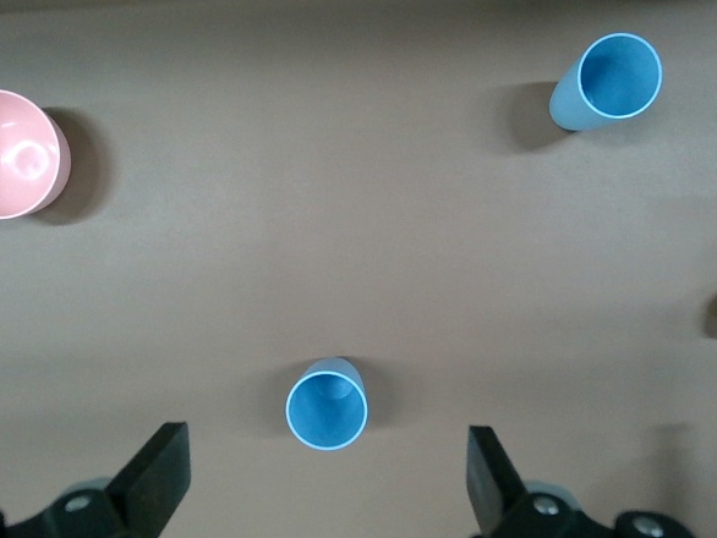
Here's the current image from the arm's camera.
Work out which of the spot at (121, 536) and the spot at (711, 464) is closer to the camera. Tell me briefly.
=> I'd say the spot at (121, 536).
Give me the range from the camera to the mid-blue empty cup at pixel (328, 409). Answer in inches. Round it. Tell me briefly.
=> Maybe 21 inches.
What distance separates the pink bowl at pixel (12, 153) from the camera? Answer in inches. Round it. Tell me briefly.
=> Around 21 inches.
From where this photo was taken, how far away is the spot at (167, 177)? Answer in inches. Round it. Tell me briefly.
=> I'd estimate 22 inches.
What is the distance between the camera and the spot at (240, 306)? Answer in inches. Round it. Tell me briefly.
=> Around 22 inches.
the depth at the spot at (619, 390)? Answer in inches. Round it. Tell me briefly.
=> The depth is 22 inches.
